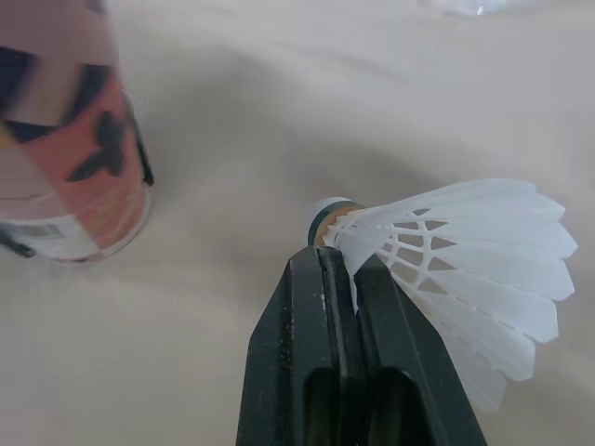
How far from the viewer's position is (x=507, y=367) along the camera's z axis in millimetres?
96

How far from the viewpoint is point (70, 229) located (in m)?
0.14

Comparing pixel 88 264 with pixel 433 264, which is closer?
pixel 433 264

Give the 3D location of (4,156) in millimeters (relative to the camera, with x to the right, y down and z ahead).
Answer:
(-82, -19, 100)

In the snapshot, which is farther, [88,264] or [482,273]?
[88,264]

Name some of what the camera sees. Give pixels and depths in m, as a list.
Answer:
- white shuttlecock (465, 252): 0.099 m

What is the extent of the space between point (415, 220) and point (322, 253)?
0.110 feet

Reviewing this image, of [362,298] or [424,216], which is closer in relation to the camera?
[362,298]

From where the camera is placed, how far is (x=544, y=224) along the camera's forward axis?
0.305 ft

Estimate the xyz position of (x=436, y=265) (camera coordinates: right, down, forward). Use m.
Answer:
(0.040, 0.012, 0.104)

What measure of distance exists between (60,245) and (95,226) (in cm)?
1.6

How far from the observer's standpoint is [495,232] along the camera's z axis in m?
0.09

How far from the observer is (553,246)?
0.306 ft

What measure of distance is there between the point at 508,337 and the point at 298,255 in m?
0.06

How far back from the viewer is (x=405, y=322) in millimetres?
63

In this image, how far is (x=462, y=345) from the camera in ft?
0.33

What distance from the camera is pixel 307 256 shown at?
0.256ft

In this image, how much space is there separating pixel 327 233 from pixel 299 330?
0.156ft
